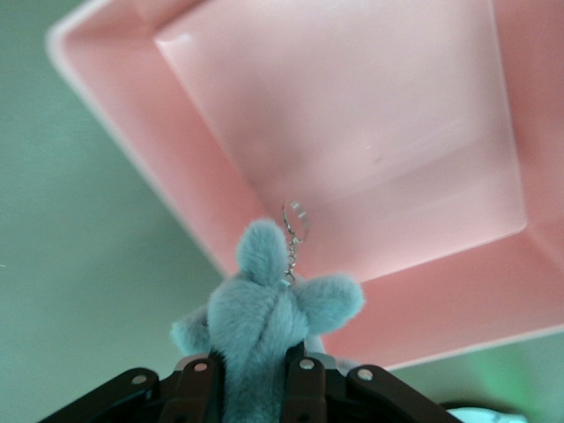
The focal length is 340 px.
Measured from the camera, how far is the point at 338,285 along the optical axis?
0.483 ft

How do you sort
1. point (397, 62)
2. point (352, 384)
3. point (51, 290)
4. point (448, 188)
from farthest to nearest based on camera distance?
1. point (51, 290)
2. point (448, 188)
3. point (397, 62)
4. point (352, 384)

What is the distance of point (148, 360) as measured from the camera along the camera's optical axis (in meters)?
0.474

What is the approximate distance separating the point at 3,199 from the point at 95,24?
26.0 centimetres

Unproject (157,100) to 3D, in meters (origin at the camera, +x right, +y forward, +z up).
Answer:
(-0.085, 0.227, 0.075)

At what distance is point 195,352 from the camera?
144 millimetres

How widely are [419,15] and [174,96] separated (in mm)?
181

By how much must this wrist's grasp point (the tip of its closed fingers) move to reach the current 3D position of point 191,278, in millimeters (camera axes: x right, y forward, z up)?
(-93, 217, -14)

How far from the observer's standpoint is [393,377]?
10.8 centimetres

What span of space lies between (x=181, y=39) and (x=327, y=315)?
8.72 inches

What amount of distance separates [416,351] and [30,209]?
0.391 m

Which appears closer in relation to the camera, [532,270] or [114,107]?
[114,107]

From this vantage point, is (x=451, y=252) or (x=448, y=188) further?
(x=451, y=252)

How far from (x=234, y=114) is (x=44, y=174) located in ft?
0.634

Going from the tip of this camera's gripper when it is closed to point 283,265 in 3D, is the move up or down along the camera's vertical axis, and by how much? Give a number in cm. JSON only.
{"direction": "up", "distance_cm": 3.7}

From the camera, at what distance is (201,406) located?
8.9 cm

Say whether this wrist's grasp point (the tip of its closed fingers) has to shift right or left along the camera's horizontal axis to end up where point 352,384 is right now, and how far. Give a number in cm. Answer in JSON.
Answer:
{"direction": "right", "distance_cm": 3.2}

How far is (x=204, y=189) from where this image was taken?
0.803 feet

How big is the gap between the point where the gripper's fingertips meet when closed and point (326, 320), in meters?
0.039

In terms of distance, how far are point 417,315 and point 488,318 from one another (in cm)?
5.8

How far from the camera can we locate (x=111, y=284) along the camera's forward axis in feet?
1.293

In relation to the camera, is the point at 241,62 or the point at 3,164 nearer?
the point at 241,62

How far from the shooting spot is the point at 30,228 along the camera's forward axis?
0.354m

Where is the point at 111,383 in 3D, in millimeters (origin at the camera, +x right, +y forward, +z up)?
(-55, 107, -54)

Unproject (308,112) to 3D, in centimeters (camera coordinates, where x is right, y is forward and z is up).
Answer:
(2.0, 27.4, 8.1)

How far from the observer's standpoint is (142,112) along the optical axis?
20.9 cm

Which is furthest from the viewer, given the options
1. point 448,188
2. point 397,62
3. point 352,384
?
point 448,188
